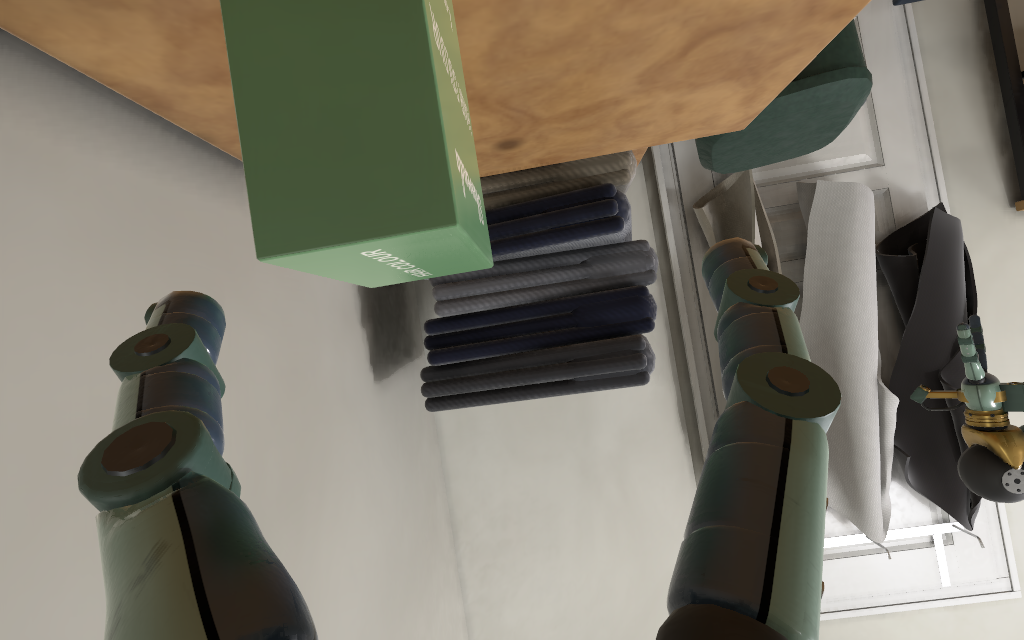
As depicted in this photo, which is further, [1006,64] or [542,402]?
[1006,64]

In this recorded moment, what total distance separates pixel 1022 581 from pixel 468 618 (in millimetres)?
1783

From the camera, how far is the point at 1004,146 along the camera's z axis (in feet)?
5.177

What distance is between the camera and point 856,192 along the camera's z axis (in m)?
1.414

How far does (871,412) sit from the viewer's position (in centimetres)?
142.9

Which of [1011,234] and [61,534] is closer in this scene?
[61,534]

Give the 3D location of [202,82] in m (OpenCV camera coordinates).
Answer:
(-0.192, -0.147, 0.307)

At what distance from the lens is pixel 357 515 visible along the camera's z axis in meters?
0.588

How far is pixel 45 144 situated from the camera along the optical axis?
0.896 feet

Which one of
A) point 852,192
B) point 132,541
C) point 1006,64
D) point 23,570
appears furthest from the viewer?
point 1006,64

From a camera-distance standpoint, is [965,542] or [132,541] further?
[965,542]

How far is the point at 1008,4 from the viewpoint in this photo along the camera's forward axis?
1.585 m

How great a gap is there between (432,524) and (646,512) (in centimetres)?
79.1

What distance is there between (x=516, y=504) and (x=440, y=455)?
0.241 meters

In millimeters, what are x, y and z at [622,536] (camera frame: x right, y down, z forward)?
(303, 593, 1356)

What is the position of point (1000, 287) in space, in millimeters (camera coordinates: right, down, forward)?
(1551, -103, 1571)

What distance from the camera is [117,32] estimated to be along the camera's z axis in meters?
0.253

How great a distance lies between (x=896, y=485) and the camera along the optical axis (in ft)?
5.082

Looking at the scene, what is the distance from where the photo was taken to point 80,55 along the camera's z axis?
0.266 metres

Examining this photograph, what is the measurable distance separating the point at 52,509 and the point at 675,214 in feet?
5.359

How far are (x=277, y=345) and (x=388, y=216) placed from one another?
0.399 meters

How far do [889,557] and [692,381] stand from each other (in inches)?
28.88

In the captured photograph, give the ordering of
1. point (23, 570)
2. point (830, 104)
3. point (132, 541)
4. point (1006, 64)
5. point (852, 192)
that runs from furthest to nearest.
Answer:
point (1006, 64)
point (852, 192)
point (830, 104)
point (23, 570)
point (132, 541)
